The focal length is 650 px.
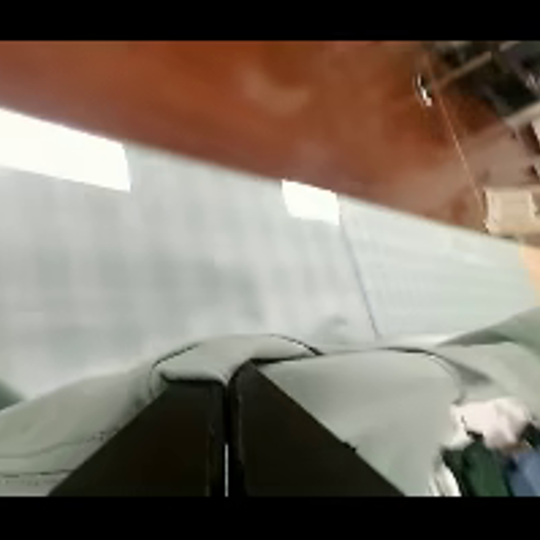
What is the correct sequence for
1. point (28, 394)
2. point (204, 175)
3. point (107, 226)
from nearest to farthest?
point (28, 394) < point (107, 226) < point (204, 175)

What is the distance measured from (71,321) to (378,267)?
68.3 centimetres

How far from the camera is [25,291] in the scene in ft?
1.904

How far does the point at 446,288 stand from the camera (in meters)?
1.396

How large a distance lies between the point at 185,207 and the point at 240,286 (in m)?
0.121

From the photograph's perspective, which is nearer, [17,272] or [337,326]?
[17,272]

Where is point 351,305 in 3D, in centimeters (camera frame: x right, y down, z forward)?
(12.9, 5.6, 104.5)

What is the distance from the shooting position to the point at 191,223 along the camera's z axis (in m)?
0.800

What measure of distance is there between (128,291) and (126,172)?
0.488 ft

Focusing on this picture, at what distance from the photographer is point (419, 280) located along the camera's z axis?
4.250 feet

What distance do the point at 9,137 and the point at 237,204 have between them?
34.6cm

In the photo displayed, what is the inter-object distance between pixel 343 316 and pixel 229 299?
10.47 inches

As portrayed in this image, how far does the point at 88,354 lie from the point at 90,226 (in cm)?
13.7

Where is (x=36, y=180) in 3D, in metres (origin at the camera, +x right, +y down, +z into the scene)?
(-0.229, -0.088, 0.630)

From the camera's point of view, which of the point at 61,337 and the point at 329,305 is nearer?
the point at 61,337

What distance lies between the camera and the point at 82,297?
24.75 inches

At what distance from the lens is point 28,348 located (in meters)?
0.565

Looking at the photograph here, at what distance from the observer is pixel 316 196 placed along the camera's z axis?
1086 mm

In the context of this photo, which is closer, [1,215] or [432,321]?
[1,215]

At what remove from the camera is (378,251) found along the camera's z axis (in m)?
1.199

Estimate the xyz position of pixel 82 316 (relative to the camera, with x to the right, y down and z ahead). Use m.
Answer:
(-0.181, 0.045, 0.622)

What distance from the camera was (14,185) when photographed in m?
0.607

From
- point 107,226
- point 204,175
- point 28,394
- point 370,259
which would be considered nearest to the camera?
point 28,394
